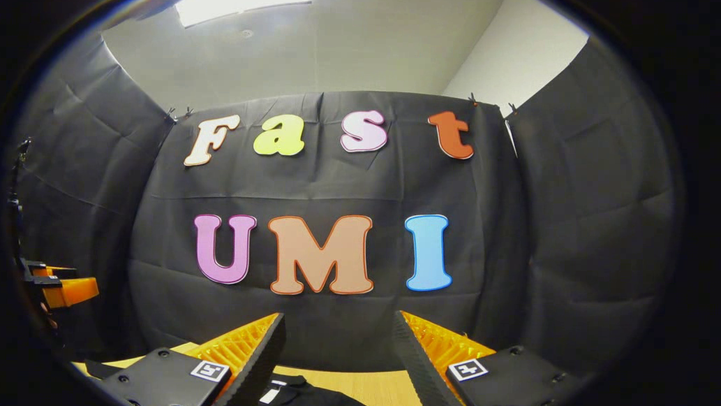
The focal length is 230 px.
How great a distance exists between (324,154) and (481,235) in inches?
26.48

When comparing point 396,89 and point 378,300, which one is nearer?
point 378,300

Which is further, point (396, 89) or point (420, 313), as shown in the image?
point (396, 89)

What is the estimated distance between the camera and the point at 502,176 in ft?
2.61

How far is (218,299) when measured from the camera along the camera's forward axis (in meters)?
0.65

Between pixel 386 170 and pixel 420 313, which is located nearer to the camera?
pixel 420 313

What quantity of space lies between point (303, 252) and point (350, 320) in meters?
0.29

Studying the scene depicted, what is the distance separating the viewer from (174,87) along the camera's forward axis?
1570mm

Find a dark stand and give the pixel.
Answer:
[15, 207]

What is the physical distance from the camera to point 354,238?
0.73 metres

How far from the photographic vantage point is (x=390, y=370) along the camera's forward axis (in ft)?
1.87

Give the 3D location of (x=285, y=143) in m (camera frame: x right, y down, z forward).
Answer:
(-0.301, -0.289, 0.897)

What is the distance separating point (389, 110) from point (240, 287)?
1.00 metres

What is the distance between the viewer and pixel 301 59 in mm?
1802

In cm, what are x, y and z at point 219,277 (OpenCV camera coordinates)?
(-50.7, 29.4, 67.5)

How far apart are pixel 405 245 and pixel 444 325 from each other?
34.1 cm

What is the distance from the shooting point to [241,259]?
703 mm

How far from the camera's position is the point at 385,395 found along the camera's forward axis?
41.6cm
